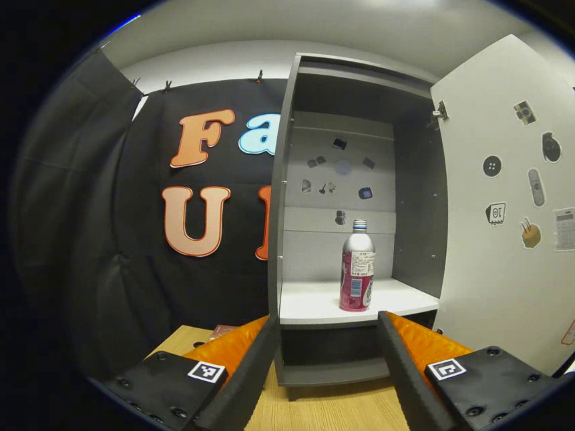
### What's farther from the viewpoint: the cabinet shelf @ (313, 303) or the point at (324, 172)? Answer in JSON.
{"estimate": "point at (324, 172)"}

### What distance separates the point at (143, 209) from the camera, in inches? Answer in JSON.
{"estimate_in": 31.3}

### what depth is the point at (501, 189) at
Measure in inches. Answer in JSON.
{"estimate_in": 8.1}

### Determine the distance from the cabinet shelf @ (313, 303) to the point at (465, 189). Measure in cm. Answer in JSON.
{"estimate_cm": 40.3}

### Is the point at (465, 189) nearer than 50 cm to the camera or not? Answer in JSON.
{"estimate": true}

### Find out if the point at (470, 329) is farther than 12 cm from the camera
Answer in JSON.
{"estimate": true}

